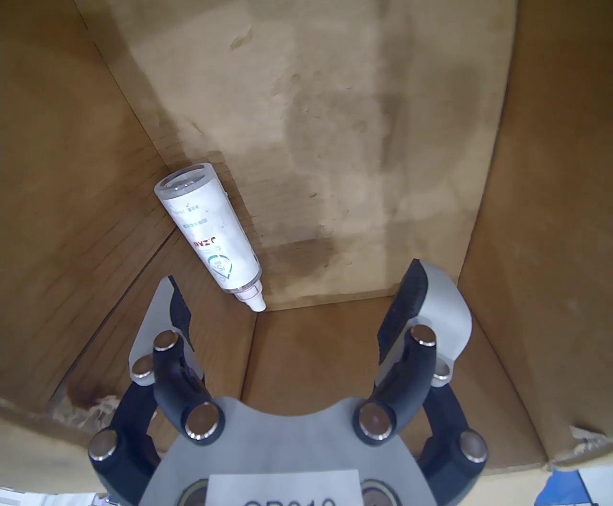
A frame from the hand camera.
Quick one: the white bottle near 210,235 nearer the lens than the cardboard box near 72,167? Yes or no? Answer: no
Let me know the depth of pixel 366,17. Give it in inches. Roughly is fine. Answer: 4 inches
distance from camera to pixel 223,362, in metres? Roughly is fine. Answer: 0.20 metres
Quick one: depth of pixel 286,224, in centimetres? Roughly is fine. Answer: 20 centimetres
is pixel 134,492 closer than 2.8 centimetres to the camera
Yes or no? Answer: no
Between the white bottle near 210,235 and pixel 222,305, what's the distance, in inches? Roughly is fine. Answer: 3 inches
